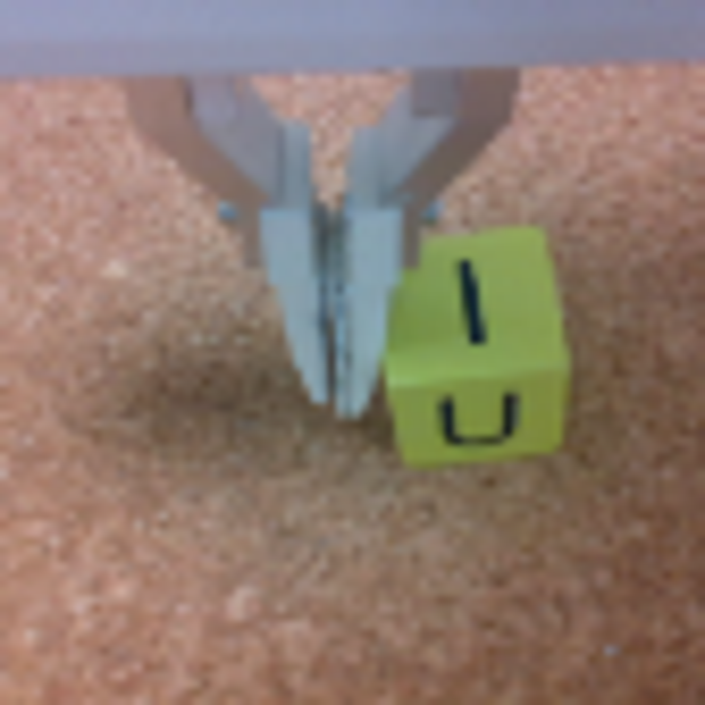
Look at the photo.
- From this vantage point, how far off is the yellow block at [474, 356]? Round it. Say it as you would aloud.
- Nine inches.
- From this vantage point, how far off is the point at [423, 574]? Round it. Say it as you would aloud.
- Seven inches.
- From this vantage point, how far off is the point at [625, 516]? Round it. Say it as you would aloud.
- Seven inches.
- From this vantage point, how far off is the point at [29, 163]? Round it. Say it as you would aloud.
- Ten inches.
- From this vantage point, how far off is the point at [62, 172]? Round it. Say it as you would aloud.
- Ten inches.
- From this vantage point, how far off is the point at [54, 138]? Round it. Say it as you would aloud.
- Ten inches.
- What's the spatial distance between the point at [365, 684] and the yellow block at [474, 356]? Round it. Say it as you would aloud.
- Four inches.
